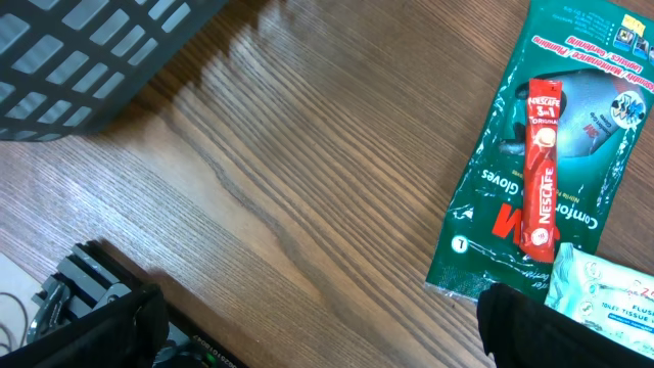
Scanning the photo bottom row first and moving up, which gets encountered earlier, the pale tissue pack or the packet located at (585, 46)?
The pale tissue pack.
If a gradient fades the image to black at its top edge, which of the packet located at (585, 46) or the pale tissue pack would be dimmed more?
The packet.
